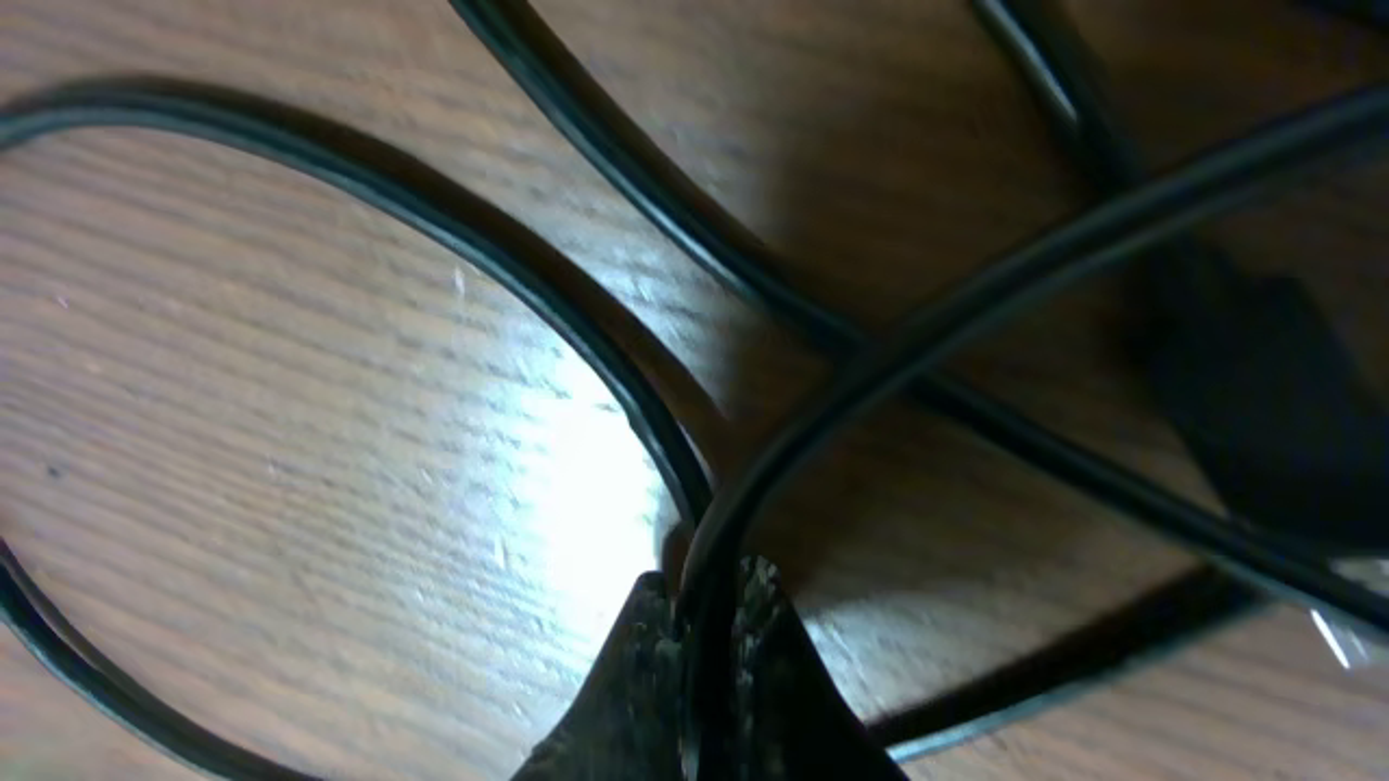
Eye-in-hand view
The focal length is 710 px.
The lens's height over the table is 8.2 centimeters.
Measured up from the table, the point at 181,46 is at 0.0 centimeters.
